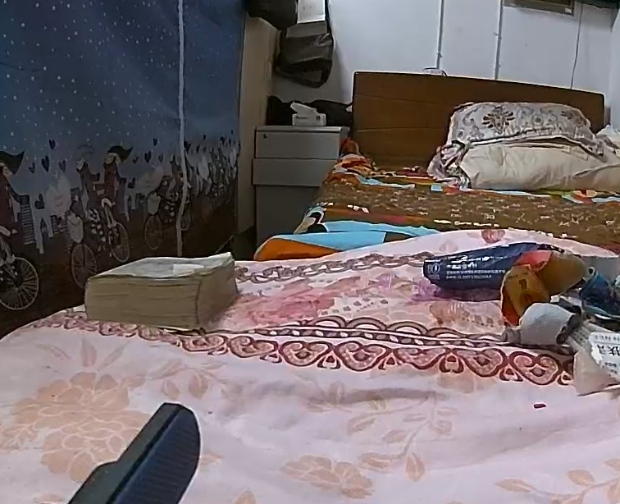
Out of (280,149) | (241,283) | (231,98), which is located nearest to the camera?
(241,283)

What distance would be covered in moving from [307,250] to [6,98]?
0.57m

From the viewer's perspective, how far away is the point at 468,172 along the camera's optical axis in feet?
6.73

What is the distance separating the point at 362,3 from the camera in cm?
259.8

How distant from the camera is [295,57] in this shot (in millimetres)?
2620

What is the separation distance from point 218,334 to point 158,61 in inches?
42.84

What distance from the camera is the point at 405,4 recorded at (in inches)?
100.83

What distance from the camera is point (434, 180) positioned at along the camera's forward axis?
2.32 m

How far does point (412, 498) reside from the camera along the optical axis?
0.16 m

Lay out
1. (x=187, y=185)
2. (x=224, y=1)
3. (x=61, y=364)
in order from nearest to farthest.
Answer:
(x=61, y=364) < (x=187, y=185) < (x=224, y=1)

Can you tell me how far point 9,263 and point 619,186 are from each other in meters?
2.31

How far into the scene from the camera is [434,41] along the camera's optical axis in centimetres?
258.6

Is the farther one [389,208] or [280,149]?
[280,149]

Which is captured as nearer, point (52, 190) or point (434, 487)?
point (434, 487)

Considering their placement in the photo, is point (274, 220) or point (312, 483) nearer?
point (312, 483)

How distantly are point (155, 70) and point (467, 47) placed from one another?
1.98m

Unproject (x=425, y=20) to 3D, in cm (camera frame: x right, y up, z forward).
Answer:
(59.7, 130.6, 256.7)

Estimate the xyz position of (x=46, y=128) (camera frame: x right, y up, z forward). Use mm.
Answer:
(-490, 221, 813)

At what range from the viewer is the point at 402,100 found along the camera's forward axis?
260.1 cm

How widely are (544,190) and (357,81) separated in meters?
1.18

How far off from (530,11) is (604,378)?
2.88 m

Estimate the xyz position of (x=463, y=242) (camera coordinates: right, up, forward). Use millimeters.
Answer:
(146, 10, 467)

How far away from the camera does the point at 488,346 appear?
26.8cm
